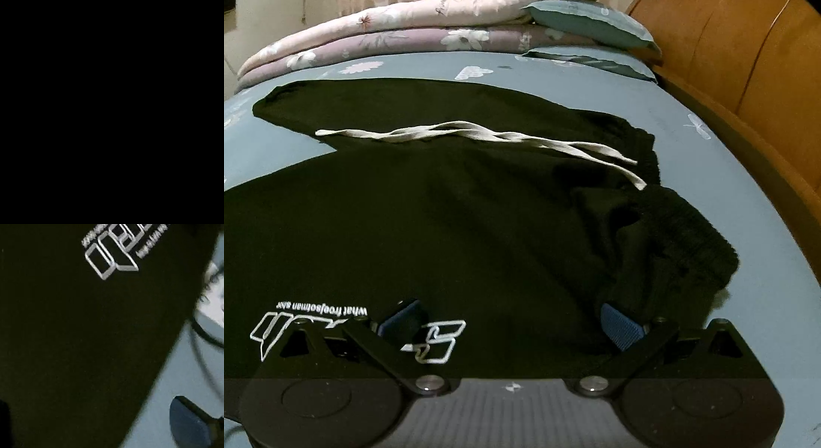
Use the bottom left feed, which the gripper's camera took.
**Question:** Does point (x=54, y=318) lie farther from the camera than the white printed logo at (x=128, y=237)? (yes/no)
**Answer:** No

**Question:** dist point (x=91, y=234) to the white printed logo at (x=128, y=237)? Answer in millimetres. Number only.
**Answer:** 29

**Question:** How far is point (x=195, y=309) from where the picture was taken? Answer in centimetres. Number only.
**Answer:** 21.6

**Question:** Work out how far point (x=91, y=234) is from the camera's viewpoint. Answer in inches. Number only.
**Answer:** 9.0

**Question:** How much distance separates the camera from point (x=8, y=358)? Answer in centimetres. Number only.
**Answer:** 16.6

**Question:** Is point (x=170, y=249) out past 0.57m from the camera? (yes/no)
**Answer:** No

